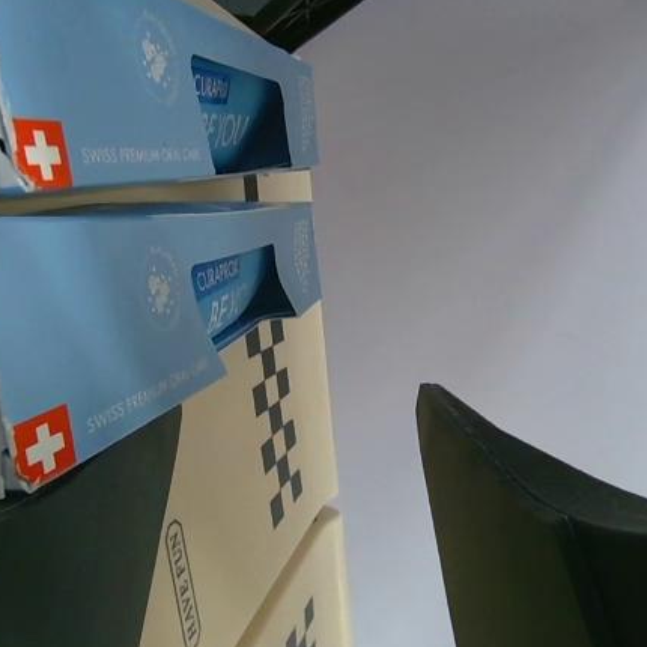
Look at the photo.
* **range to the light blue toothpaste box at (5, 345) from gripper tips:** 8 centimetres
